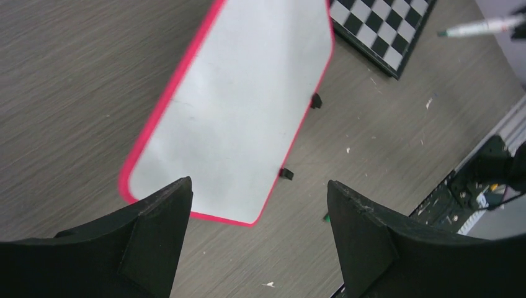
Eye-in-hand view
> Robot, how far are your fingertips from the white marker? Report lengths in millimetres.
239 mm
